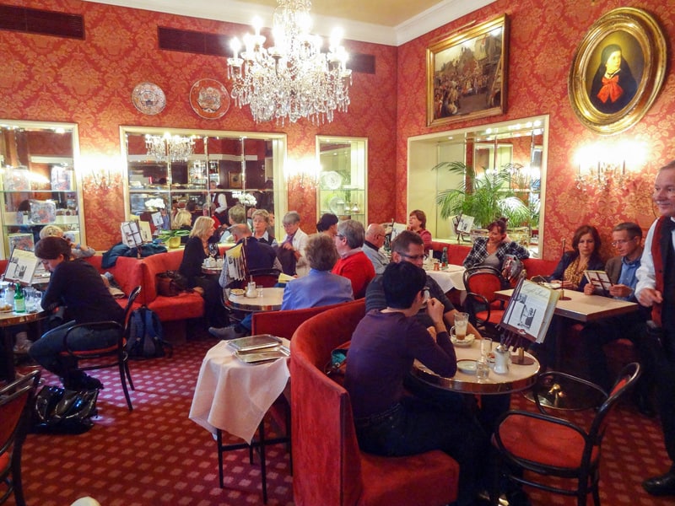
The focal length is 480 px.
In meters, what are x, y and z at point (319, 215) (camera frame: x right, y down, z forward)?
(-0.32, -0.66, 8.32)

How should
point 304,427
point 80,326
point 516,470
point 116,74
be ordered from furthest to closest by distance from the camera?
1. point 116,74
2. point 80,326
3. point 516,470
4. point 304,427

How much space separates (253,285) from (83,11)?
492 centimetres

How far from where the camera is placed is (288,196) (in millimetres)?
7992

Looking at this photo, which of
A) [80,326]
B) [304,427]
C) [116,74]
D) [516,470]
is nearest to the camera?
[304,427]

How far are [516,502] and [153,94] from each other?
672cm

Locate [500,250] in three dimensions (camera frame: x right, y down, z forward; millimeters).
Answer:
(1986, -26, 5777)

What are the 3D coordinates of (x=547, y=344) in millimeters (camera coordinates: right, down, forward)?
(1998, 873, 4527)

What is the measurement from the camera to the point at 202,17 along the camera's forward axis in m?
7.07

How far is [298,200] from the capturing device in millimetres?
8109

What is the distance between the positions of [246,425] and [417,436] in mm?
1024

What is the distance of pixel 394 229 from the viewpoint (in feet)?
24.0

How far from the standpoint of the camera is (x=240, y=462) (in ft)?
10.3

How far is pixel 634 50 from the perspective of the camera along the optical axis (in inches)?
194

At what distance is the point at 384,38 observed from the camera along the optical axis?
8.36 meters

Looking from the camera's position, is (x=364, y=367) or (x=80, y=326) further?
(x=80, y=326)

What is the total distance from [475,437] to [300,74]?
430 centimetres

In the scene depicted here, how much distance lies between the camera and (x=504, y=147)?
24.0 feet

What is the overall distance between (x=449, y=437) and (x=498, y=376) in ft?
1.30

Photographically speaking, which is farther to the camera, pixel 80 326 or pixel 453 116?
pixel 453 116

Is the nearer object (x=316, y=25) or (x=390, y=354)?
(x=390, y=354)

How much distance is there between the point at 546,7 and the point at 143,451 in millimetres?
6410

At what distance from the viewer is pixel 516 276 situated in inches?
205
